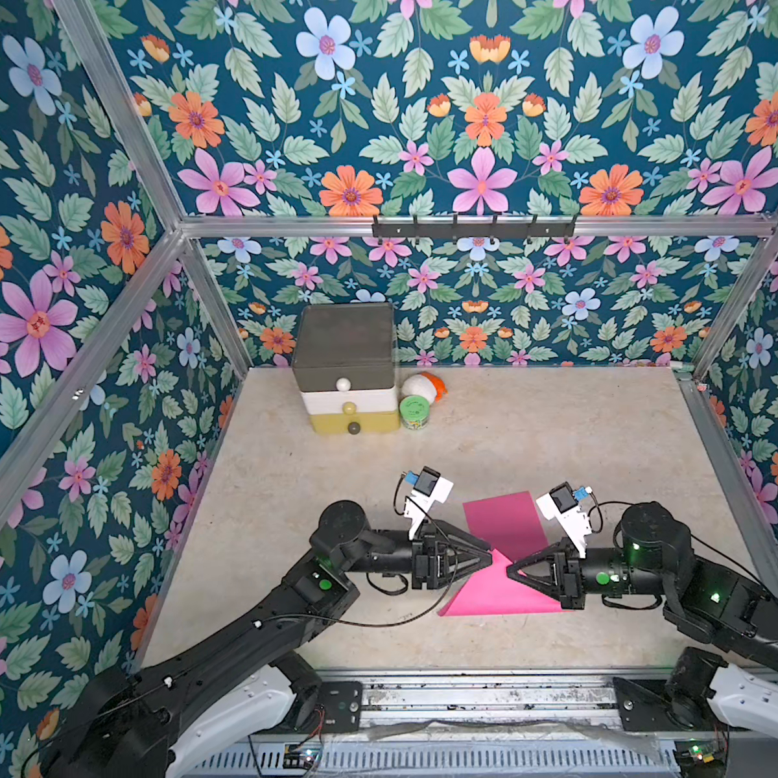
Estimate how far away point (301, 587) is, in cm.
58.5
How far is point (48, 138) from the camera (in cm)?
67.0
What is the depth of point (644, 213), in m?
0.951
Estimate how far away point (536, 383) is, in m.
1.205
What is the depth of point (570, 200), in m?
0.925
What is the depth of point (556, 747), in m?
0.720
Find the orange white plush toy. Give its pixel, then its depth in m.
(419, 383), 1.113 m
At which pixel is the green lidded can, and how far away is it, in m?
(415, 411), 1.070 m
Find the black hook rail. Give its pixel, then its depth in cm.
(456, 231), 94.8 cm
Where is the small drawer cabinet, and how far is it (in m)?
(344, 370), 0.945 m
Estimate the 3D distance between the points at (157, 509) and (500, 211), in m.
0.889
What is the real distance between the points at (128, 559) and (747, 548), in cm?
115.6
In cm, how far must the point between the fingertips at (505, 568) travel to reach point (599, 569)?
12.5
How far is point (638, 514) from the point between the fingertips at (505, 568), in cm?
19.6
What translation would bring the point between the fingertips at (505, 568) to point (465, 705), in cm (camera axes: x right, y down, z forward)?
-5.0, 25.9, 11.8
